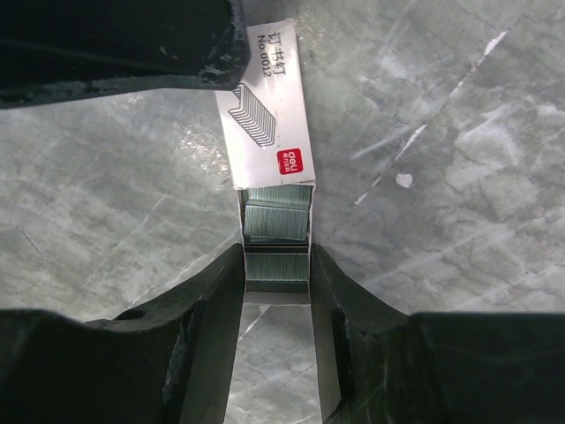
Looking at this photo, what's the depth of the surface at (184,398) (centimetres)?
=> About 6.9 centimetres from the camera.
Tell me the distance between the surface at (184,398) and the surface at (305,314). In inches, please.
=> About 3.8 inches apart.
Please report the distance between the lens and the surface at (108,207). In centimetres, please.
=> It's 15.2 centimetres away.
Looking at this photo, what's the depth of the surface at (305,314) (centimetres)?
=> 16.1 centimetres from the camera.
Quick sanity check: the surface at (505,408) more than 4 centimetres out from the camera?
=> no
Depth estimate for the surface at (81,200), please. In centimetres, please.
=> It's 15.2 centimetres away.
